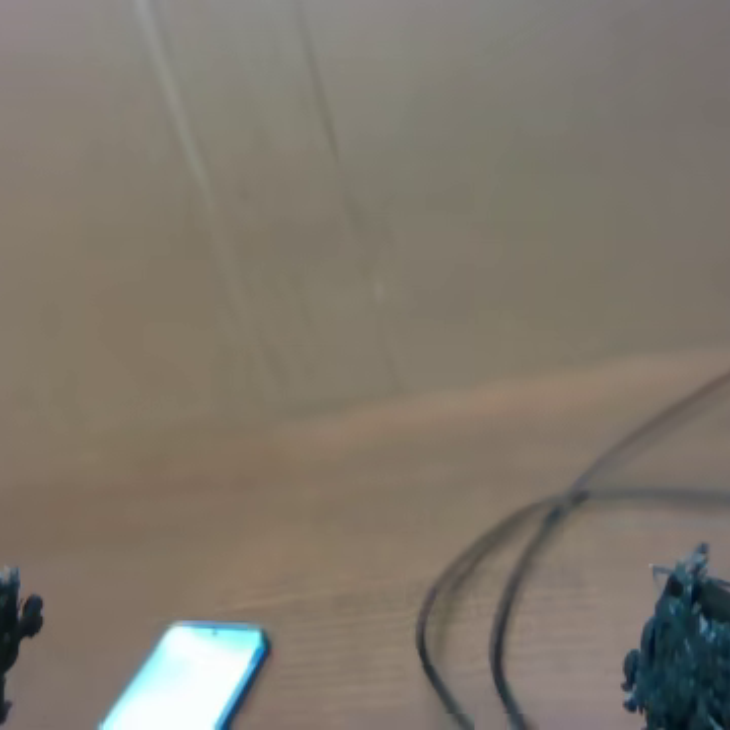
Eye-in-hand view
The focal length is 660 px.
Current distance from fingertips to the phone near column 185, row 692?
about 31.8 centimetres

